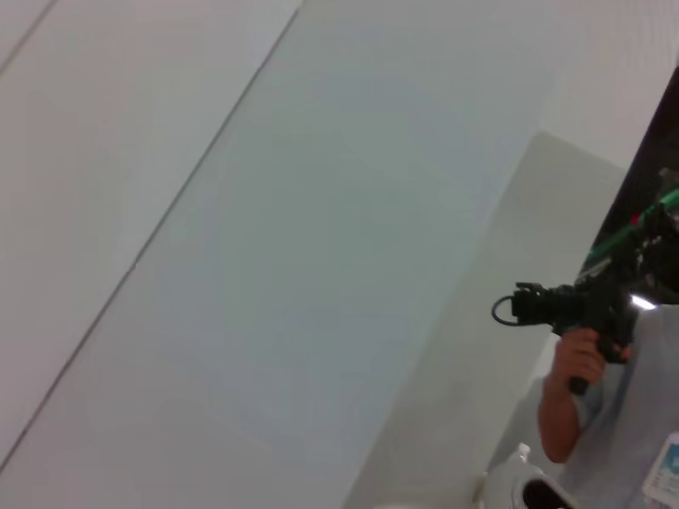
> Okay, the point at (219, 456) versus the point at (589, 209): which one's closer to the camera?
the point at (219, 456)
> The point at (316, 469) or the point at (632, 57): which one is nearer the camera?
the point at (316, 469)
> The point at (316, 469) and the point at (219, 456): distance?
118 mm
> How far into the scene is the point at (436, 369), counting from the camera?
1279 mm
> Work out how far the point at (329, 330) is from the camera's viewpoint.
818 mm
